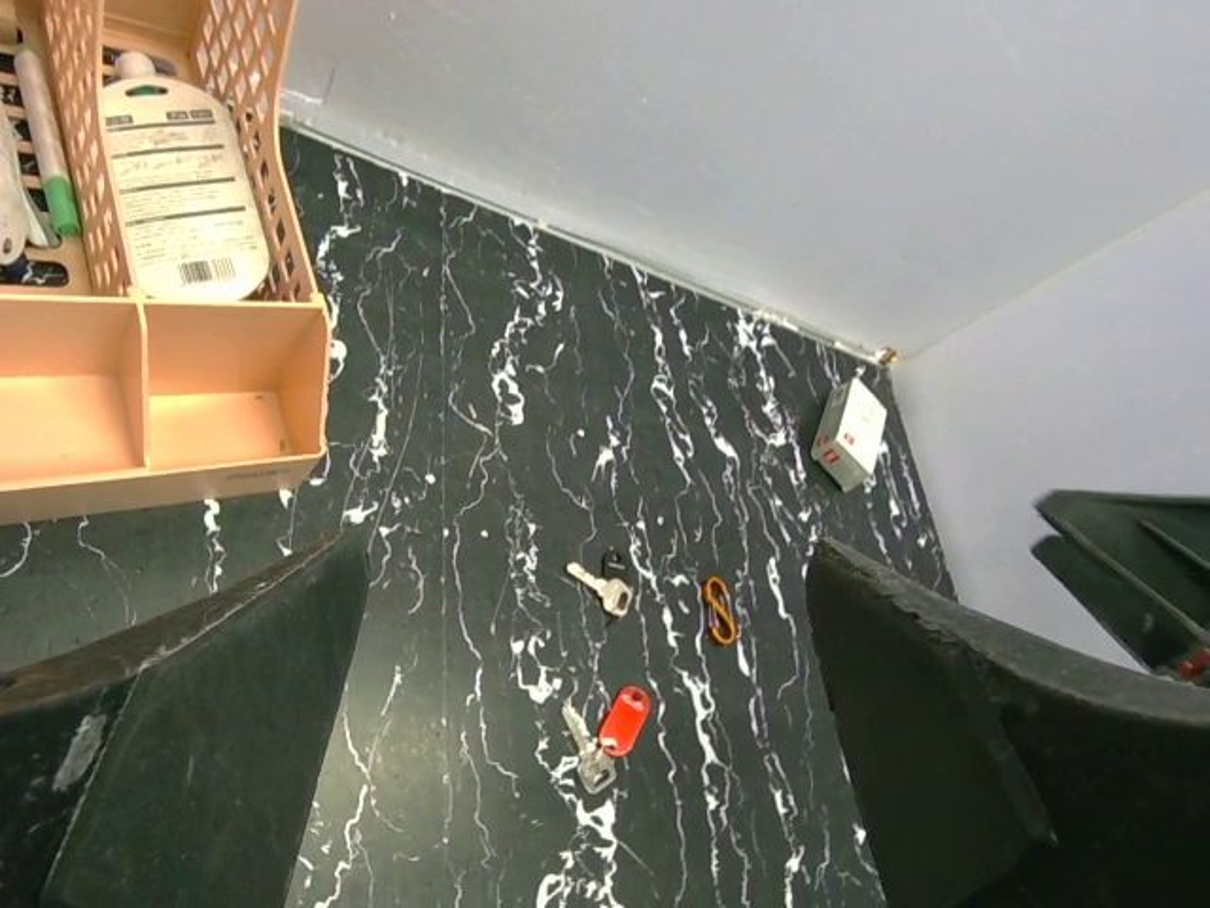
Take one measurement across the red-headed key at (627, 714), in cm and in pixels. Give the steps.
Actual size ≈ 4.7 cm
Opposite edges: (609, 753), (641, 688)
Apparent size = sqrt((641 - 609)^2 + (753 - 688)^2) = 72 px
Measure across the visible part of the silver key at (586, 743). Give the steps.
Actual size ≈ 5.5 cm
Opposite edges: (570, 703), (604, 789)
Apparent size = sqrt((604 - 570)^2 + (789 - 703)^2) = 92 px
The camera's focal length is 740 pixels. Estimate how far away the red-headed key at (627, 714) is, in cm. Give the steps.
Depth = focal length * actual size / apparent size = 740 * 4.7 / 72 = 48.3 cm
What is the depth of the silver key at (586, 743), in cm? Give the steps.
Depth = focal length * actual size / apparent size = 740 * 5.5 / 92 = 44.2 cm
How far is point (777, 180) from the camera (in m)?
0.669
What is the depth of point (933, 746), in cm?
9.3
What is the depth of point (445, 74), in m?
0.536
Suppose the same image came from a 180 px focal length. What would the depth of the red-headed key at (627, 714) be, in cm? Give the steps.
Depth = focal length * actual size / apparent size = 180 * 4.7 / 72 = 11.8 cm
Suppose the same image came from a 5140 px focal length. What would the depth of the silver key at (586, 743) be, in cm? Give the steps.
Depth = focal length * actual size / apparent size = 5140 * 5.5 / 92 = 307.3 cm
